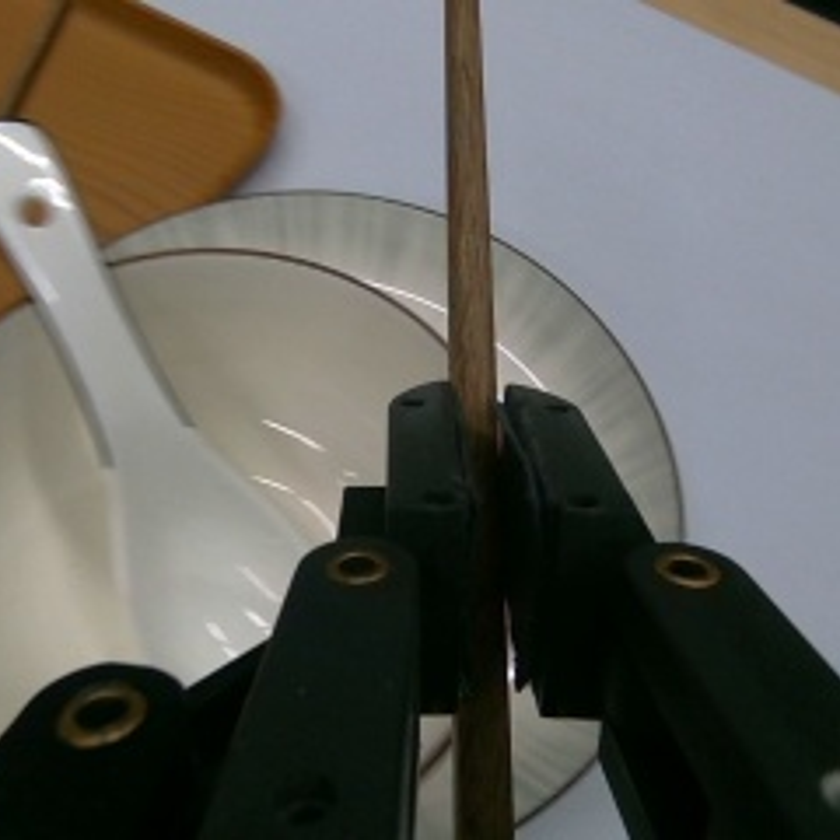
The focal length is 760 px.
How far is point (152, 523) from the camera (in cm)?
15.8
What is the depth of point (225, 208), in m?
0.221
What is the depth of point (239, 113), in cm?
27.7
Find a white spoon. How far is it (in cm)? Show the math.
Pixel: (204, 530)
Edge pixels: (27, 123), (224, 591)
Size in the image = sqrt((224 - 27)^2 + (591 - 123)^2) = 508 px
True size ≈ 10.2 cm
Depth = focal length * true size / size in the image = 760 * 10.2 / 508 = 15.3 cm
